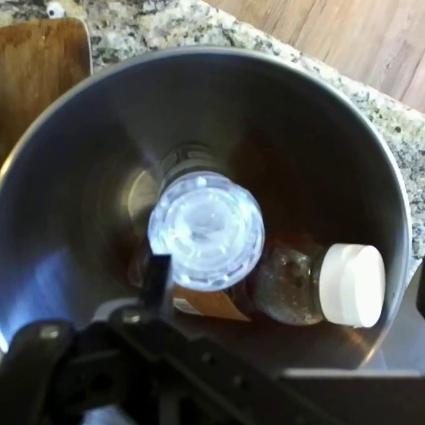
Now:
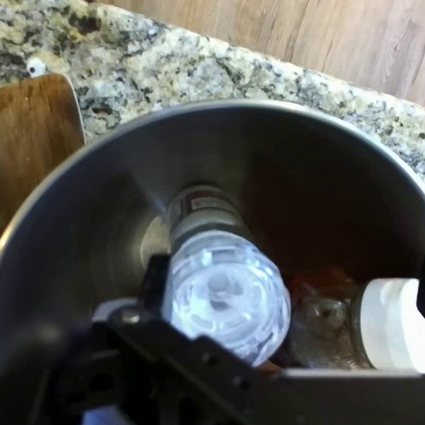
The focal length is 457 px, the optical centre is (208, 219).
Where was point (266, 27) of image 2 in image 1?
[268, 26]
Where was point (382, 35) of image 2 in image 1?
[377, 51]
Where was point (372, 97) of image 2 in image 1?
[358, 87]
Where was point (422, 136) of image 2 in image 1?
[397, 129]
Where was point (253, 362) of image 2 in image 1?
[224, 287]
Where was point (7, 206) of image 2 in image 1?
[10, 137]
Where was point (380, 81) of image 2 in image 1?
hidden
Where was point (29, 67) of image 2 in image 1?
[49, 10]
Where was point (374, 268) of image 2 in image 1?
[341, 238]
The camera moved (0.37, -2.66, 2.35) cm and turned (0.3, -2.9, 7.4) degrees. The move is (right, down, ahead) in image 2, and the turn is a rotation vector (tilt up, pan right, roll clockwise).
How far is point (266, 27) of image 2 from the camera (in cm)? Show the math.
In image 1: (268, 26)
Lens distortion: small
Corrected for the turn = (268, 26) rotated by (-0.3, 2.9, -7.4) degrees = (266, 20)
Shift in y = 20 - 27 = -7 px, too small to triangulate
Estimated depth ≈ 114.8 cm
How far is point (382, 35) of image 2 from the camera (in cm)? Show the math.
In image 1: (377, 51)
Lens distortion: small
Corrected for the turn = (377, 51) rotated by (-0.3, 2.9, -7.4) degrees = (380, 28)
Shift in y = 28 - 35 = -7 px, too small to triangulate
Estimated depth ≈ 119.7 cm
